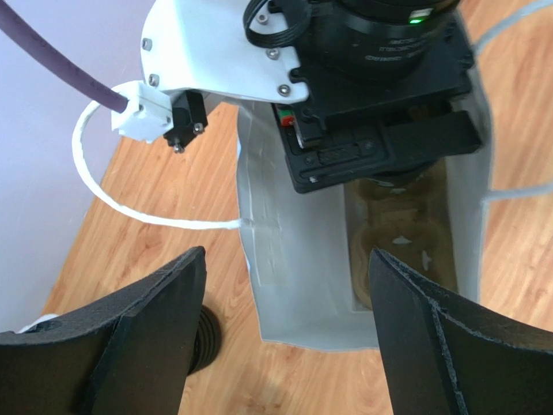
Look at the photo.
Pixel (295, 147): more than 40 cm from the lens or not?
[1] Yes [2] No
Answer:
2
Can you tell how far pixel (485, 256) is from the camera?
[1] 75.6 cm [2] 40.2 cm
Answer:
2
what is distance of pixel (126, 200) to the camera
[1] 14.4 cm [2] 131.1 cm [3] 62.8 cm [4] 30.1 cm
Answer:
3
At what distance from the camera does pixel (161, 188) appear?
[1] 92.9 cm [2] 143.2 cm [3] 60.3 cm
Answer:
3
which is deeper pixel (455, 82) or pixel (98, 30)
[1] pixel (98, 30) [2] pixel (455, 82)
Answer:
1
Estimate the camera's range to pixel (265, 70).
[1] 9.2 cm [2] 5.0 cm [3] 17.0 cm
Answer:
3
